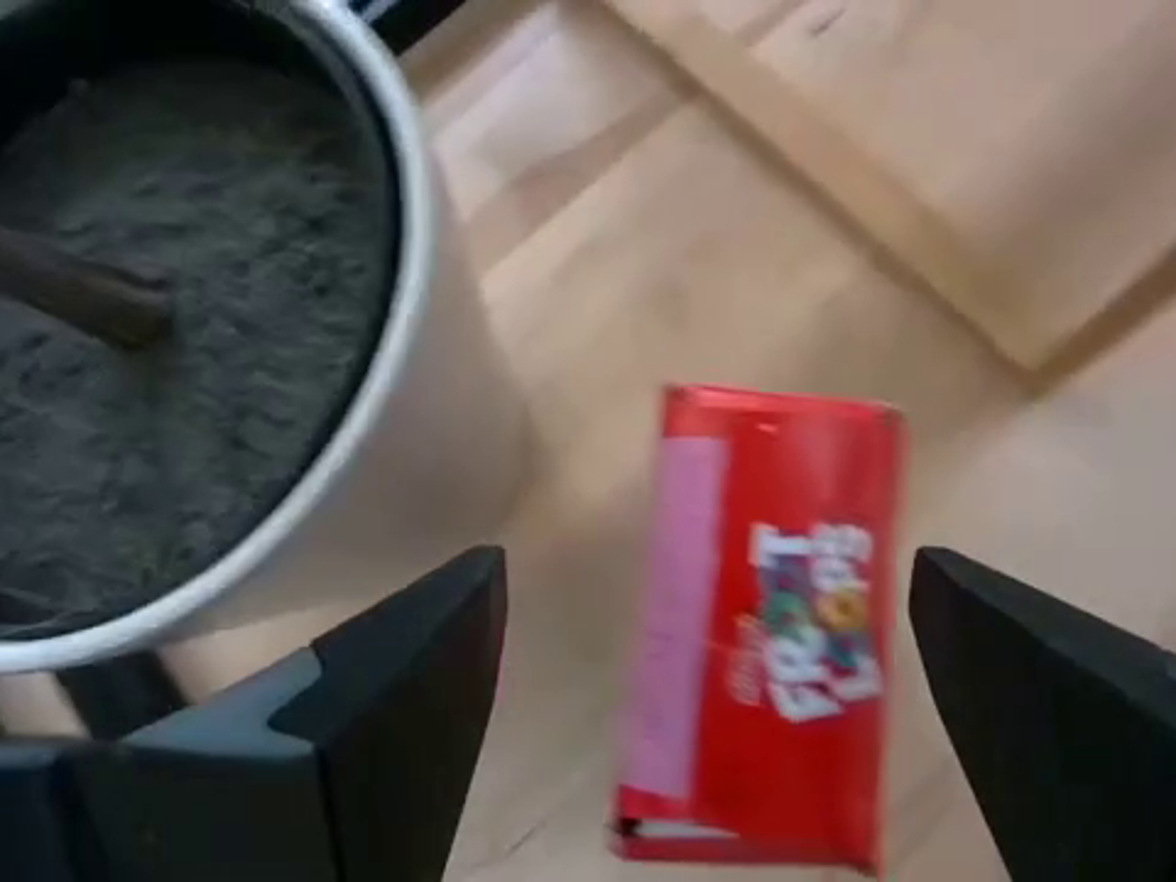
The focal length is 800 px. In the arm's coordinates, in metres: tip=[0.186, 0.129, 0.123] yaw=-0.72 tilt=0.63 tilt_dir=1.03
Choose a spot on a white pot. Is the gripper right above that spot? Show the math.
White pot: at (128, 319)
Spot straight below the gripper: (740, 631)
Gap right in the image: about -0.095 m
Gap up in the image: about 0.043 m
Image right, in the arm's axes = (cos(yaw), sin(yaw)) = (cos(-0.72), sin(-0.72)) = (0.752, -0.659)
Image up, in the arm's axes = (-sin(yaw), cos(yaw)) = (0.659, 0.752)
Move = gap right * image right + gap up * image up = -0.095 * (0.752, -0.659) + 0.043 * (0.659, 0.752) = (-0.043, 0.095) m
New position = tip + move = (0.186, 0.129) + (-0.043, 0.095) = (0.143, 0.224) m
Length of the move = sqrt((-0.043)^2 + 0.095^2) = 0.104 m
Lined up (within 0.02 m)? 0.104 >= 0.02, so no
